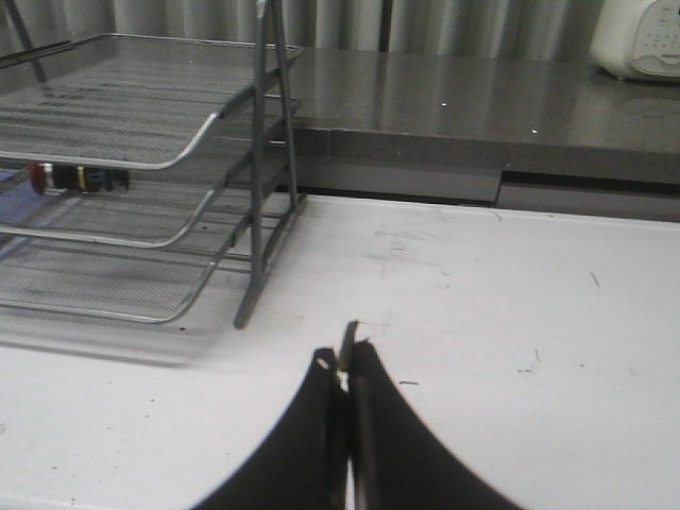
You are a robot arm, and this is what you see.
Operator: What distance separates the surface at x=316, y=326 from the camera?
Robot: ~0.470 m
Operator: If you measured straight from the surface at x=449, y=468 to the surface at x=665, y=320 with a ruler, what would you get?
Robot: ~0.521 m
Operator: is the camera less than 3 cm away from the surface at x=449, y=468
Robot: No
